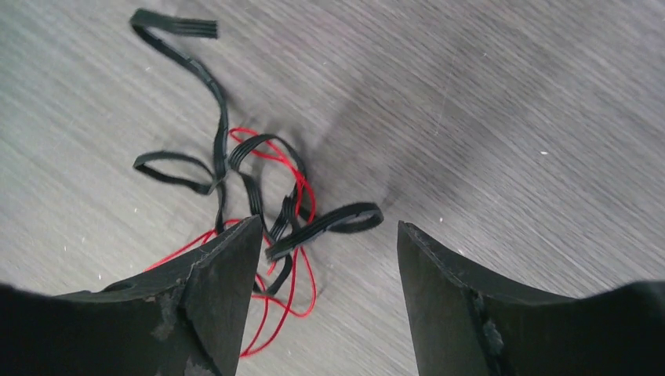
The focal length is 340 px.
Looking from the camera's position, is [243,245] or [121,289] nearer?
[121,289]

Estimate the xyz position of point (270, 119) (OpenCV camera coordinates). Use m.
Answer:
(-0.035, -0.038, 0.187)

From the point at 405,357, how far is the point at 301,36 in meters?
0.202

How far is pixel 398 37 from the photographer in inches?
6.24

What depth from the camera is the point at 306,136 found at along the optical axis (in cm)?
18.5

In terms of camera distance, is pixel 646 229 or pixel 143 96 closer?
pixel 646 229

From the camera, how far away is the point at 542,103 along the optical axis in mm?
153

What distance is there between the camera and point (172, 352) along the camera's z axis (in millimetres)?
70

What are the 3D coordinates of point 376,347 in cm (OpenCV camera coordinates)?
(2.8, 10.4, 22.1)

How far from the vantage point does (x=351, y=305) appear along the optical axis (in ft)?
0.705

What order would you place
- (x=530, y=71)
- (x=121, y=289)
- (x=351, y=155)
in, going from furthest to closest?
(x=351, y=155) > (x=530, y=71) > (x=121, y=289)

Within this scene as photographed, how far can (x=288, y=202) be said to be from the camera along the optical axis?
199 mm

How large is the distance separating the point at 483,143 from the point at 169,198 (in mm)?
192

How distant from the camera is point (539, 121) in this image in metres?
0.156

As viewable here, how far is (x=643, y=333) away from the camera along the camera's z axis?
0.036 metres

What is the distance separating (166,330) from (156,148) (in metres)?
0.173

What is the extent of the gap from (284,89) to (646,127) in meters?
0.168
